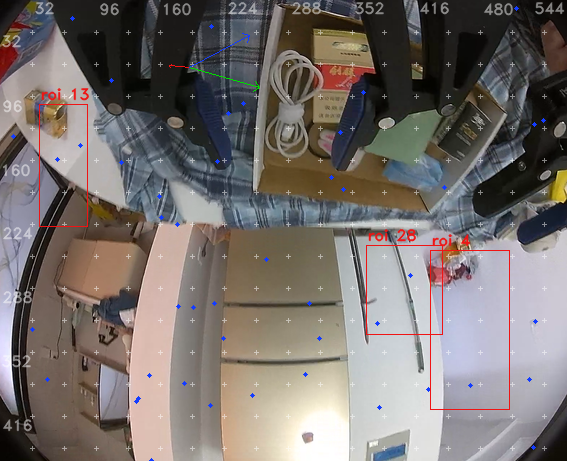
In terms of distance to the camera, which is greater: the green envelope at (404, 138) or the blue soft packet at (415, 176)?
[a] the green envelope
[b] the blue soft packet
b
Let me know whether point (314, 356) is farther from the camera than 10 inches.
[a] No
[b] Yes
b
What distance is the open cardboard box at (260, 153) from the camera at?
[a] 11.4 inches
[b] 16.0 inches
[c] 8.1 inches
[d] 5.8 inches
c
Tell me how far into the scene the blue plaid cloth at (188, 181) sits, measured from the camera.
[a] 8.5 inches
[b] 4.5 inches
a
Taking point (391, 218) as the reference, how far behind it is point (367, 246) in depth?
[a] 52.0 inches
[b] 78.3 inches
a
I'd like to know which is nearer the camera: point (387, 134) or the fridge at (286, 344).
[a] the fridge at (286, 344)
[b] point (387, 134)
b
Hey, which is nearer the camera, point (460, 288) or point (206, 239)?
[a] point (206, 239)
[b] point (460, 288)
a
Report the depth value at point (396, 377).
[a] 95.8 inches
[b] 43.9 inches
b
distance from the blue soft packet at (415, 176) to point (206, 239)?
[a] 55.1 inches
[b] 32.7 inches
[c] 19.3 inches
a
